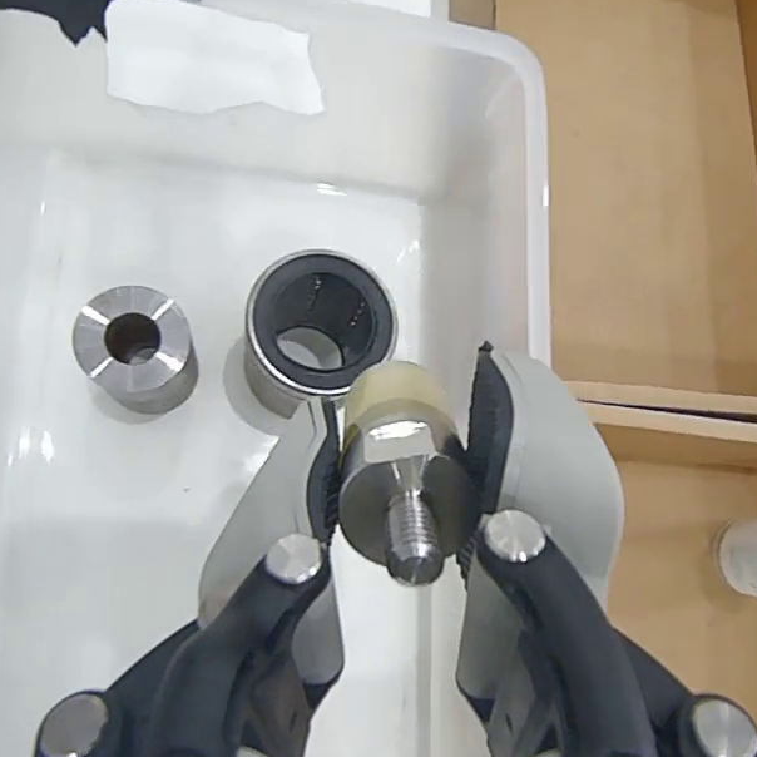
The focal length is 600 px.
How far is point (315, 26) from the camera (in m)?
0.196
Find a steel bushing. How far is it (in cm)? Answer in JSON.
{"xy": [132, 349], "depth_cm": 21.6}
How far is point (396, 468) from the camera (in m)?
0.107
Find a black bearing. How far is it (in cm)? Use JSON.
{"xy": [317, 327], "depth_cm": 23.8}
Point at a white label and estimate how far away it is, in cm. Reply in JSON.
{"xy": [211, 57], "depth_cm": 20.8}
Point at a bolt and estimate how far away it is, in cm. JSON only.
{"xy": [391, 486], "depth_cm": 10.7}
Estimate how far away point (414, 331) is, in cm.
28.7
